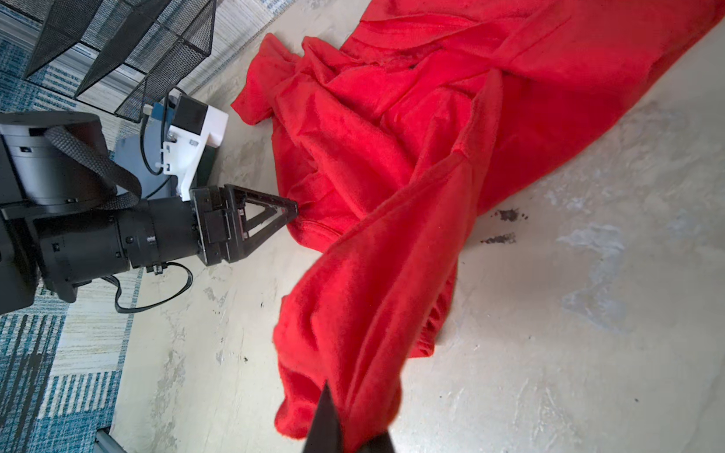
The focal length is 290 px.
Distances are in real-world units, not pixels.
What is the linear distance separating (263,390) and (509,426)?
0.831 feet

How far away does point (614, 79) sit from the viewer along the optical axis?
190 millimetres

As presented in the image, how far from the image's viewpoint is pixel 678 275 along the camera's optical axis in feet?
0.55

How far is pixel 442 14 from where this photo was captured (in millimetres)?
273

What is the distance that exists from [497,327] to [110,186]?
0.32 m

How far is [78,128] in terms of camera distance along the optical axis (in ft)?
0.66

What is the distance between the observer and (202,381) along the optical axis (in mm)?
408

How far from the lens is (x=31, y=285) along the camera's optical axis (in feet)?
0.67

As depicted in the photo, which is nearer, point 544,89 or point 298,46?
point 544,89

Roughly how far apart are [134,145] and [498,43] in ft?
2.15

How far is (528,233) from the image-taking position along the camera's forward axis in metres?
0.21

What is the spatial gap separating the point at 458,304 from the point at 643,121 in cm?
15.7

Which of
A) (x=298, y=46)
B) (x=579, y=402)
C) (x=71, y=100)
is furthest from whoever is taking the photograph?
(x=71, y=100)

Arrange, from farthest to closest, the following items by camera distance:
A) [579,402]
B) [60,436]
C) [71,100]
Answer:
1. [71,100]
2. [60,436]
3. [579,402]

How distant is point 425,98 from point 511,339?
198 millimetres

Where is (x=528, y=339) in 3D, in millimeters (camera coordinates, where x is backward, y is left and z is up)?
(-198, -107, -69)

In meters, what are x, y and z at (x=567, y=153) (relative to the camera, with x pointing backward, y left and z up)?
(-0.204, -0.137, 0.046)

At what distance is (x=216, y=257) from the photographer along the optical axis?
266 mm

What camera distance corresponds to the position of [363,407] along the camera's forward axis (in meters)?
0.07

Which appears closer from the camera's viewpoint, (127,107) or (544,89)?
(544,89)

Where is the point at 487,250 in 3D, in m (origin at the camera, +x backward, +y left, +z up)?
(-0.224, -0.092, -0.017)

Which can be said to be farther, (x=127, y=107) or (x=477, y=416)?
(x=127, y=107)

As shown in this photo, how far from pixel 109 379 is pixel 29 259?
0.59 m
